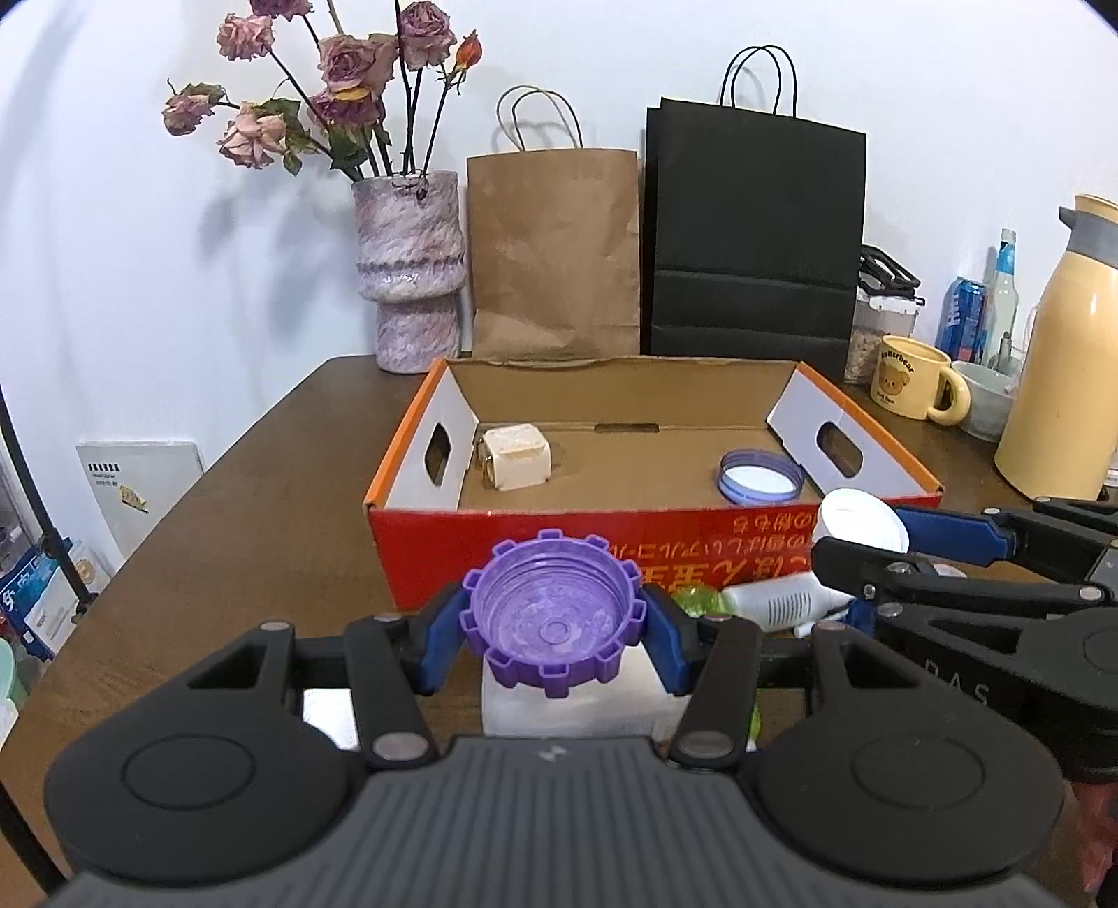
closest between the purple cap @ column 553, row 612 and the black paper bag @ column 754, row 203: The purple cap
width (the purple cap @ column 553, row 612): 0.049 metres
